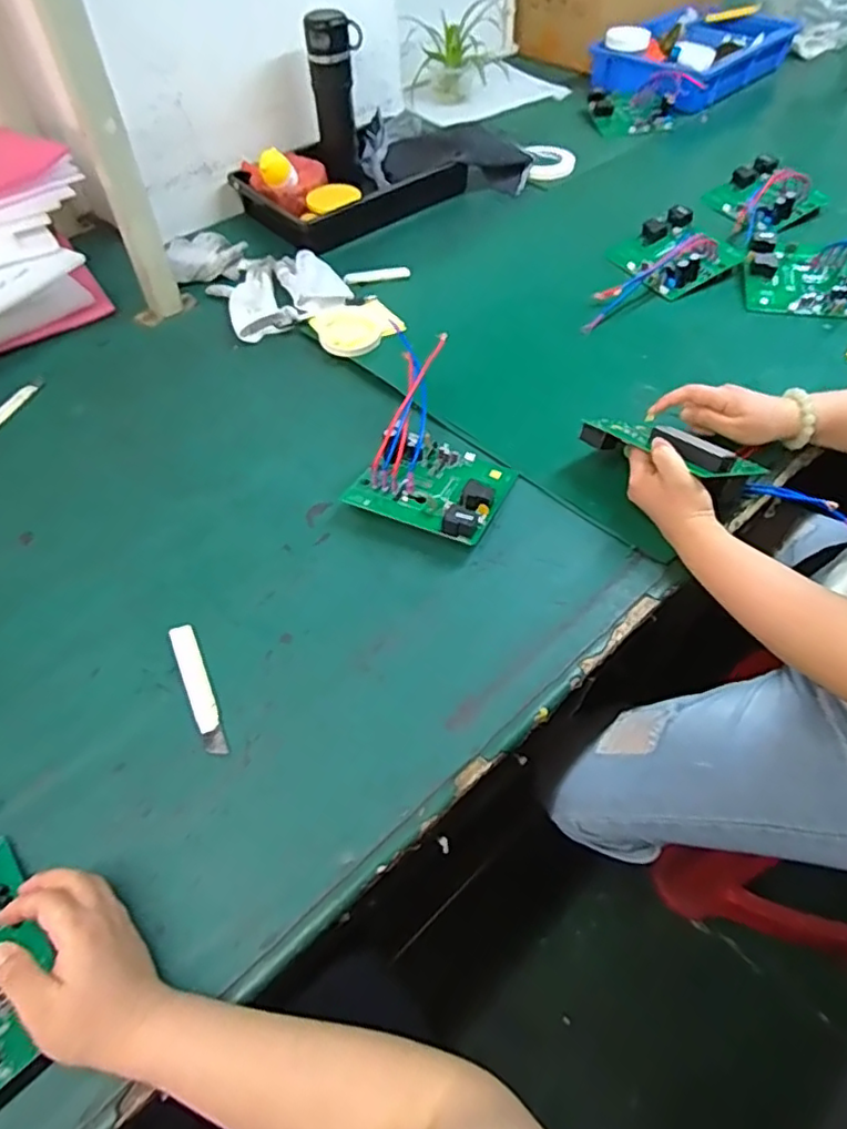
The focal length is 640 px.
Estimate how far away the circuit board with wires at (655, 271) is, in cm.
95.6
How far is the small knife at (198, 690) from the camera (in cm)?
58.9
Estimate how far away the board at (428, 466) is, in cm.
69.8
